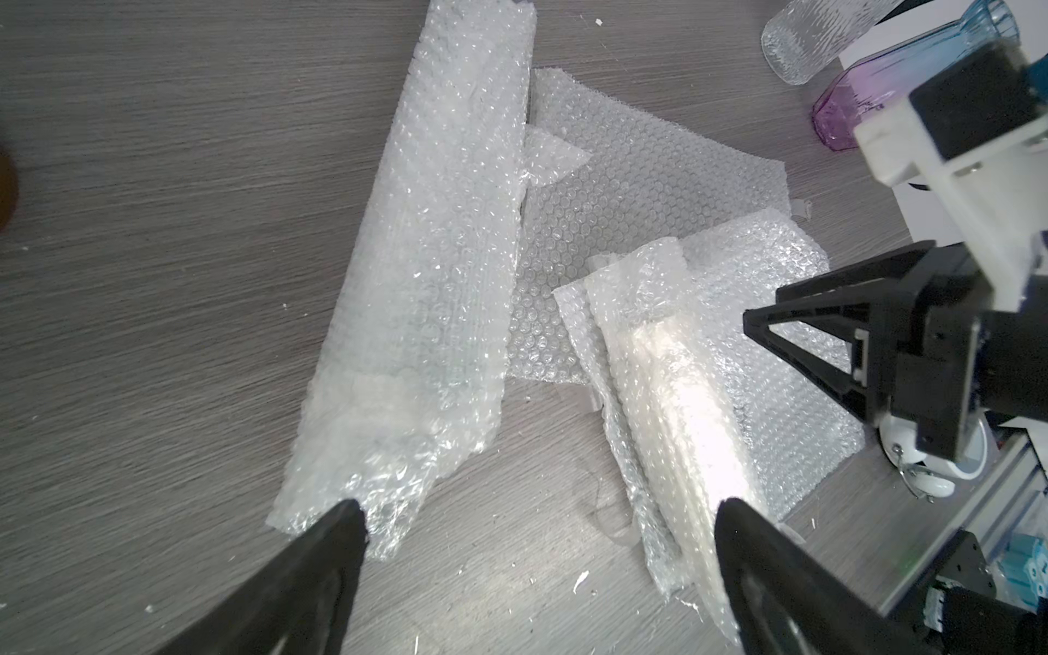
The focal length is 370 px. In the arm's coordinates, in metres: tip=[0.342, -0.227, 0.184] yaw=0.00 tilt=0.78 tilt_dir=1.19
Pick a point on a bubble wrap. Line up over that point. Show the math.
Bubble wrap: at (405, 387)
Where the gripper would land: (448, 456)
Error right in the picture ≈ -0.032 m
Error up in the picture ≈ 0.036 m
Picture right, in the arm's axes = (cos(yaw), sin(yaw)) = (cos(0.00), sin(0.00)) = (1.000, 0.000)
Picture up, in the arm's axes = (-sin(yaw), cos(yaw)) = (0.000, 1.000)
Move = error right × picture right + error up × picture up = -0.032 × (1.000, 0.000) + 0.036 × (0.000, 1.000) = (-0.032, 0.036) m
Target = tip + move = (0.342, -0.227) + (-0.032, 0.036) = (0.310, -0.191) m
Distance to move = √((-0.032)² + 0.036²) = 0.048 m
Lined up already (within 0.02 m)? 0.048 ≥ 0.02, so no
